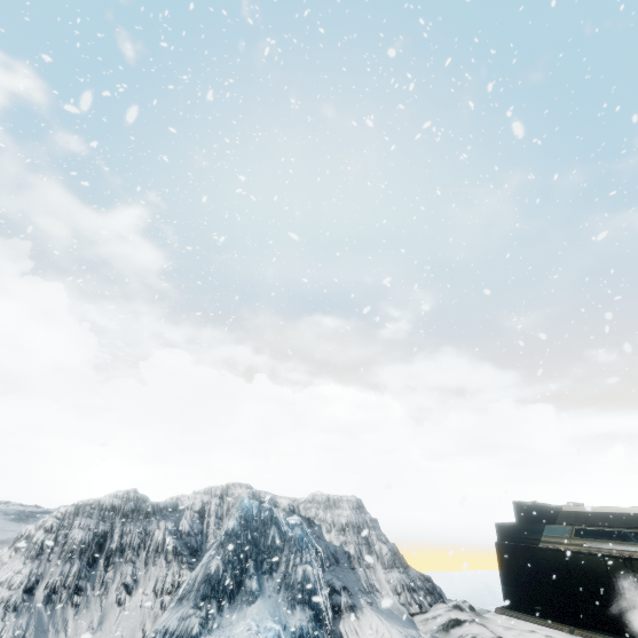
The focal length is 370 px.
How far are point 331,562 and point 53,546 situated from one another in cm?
1234

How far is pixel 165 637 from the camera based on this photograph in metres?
12.5

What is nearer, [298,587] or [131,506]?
[298,587]

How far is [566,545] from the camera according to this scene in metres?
16.8

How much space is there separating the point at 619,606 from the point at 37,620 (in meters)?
21.8

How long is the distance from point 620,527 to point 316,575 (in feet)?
45.5

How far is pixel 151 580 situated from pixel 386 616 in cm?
1025

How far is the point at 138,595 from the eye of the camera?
15254 mm

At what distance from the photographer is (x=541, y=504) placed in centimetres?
2209

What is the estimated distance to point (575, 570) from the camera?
52.3 ft

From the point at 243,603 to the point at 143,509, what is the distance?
7299mm

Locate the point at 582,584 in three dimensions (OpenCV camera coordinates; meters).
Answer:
(11.17, 11.41, 15.61)

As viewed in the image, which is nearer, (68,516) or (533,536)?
(68,516)

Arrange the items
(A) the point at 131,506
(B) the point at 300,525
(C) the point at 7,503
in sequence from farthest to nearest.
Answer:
(C) the point at 7,503
(B) the point at 300,525
(A) the point at 131,506

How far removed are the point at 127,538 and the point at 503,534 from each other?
1885 centimetres

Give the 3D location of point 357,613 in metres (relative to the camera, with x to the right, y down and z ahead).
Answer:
(1.64, 12.53, 15.55)

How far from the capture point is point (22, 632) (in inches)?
496

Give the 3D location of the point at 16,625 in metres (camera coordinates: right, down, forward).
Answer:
(-10.34, 10.62, 12.70)

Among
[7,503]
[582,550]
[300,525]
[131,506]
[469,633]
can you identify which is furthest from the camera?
[7,503]

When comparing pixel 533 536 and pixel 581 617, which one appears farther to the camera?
pixel 533 536

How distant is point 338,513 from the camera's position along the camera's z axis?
70.2ft

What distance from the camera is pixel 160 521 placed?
1857 centimetres

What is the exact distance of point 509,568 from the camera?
60.2 feet
